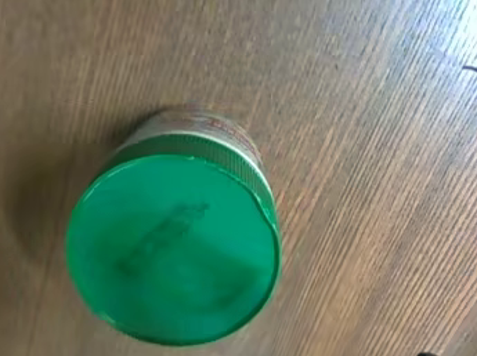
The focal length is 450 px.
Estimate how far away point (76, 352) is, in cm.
25.9
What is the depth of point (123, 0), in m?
0.19
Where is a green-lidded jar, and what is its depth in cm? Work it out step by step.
Position in the image: (174, 235)
Edge pixels: (101, 170), (268, 295)
Span in pixels = √((268 - 101)² + (295 - 170)²) = 209 px
Real span ≈ 6.3 cm
Depth = focal length × real span / span in pixels = 450 × 6.3 / 209 = 13.6 cm
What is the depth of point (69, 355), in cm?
26.0
